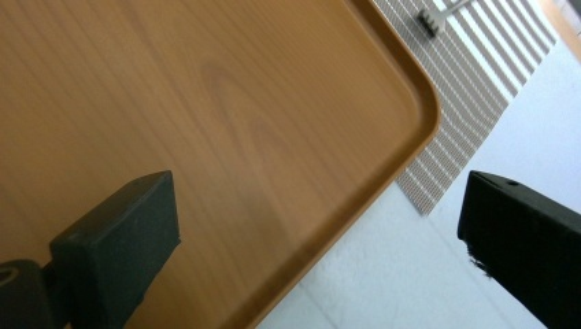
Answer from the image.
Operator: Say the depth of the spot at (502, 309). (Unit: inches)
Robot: Around 7.9 in.
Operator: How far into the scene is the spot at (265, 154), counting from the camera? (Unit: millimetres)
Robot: Around 159 mm.
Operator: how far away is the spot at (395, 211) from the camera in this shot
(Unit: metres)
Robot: Around 0.185 m.
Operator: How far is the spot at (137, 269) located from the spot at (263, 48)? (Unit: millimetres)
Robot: Around 140 mm.
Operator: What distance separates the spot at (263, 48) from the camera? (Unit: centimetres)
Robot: Around 17.3 cm.
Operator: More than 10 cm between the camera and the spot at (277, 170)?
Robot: Yes.
